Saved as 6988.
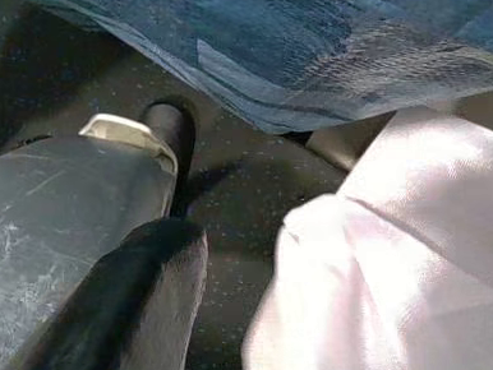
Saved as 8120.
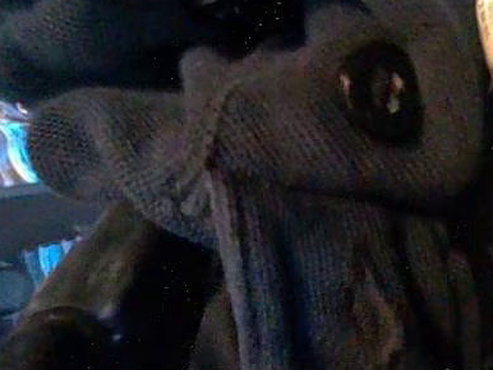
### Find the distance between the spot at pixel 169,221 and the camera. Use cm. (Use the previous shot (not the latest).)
Maybe 9.5cm.

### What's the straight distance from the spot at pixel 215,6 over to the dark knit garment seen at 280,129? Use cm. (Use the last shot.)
Roughly 2.2cm in a straight line.

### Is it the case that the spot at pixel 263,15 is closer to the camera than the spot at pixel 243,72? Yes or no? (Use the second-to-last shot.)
yes

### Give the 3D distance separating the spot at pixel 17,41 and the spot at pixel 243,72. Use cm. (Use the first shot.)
Somewhere around 44.5cm.

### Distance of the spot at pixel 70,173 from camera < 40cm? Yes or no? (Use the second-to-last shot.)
yes

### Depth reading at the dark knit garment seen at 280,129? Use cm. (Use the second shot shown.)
5.6cm or so.

